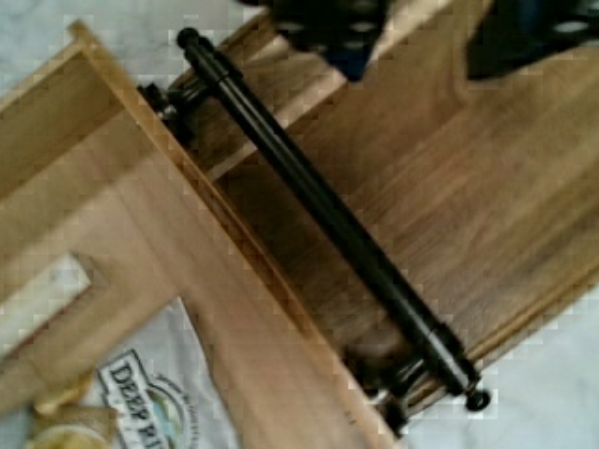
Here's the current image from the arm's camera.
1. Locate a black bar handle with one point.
330,216
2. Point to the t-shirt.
I don't see the t-shirt anywhere in the frame.
